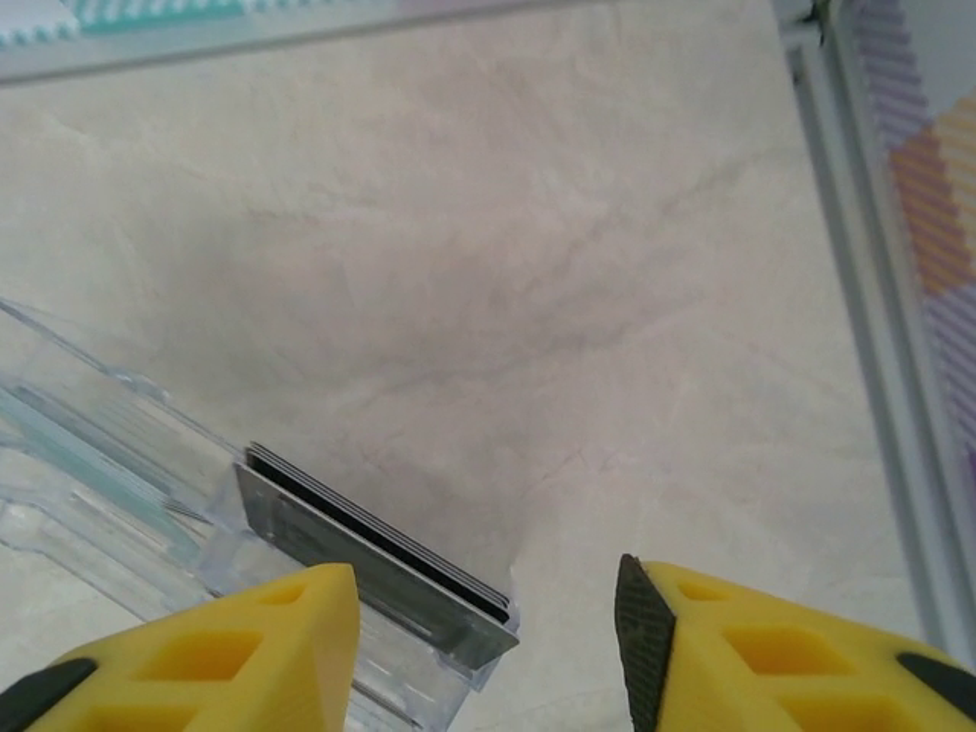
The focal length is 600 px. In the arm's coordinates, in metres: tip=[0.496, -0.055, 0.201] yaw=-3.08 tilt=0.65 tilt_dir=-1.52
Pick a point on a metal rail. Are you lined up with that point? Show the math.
Metal rail: pixel (877, 321)
Going straight down, the gripper lands at: (487, 522)
Error right in the image ≈ 0.191 m
Error up in the image ≈ 0.093 m
Image right, in the arm's axes = (cos(yaw), sin(yaw)) = (cos(-3.08), sin(-3.08)) = (-0.998, -0.062)
Image up, in the arm's axes = (-sin(yaw), cos(yaw)) = (0.062, -0.998)
Move = error right × image right + error up × image up = 0.191 × (-0.998, -0.062) + 0.093 × (0.062, -0.998) = (-0.185, -0.105) m
Goal = tip + move = (0.496, -0.055) + (-0.185, -0.105) = (0.311, -0.160) m
Distance to move = √((-0.185)² + (-0.105)²) = 0.213 m
Lined up (within 0.02 m)? 0.213 ≥ 0.02, so no
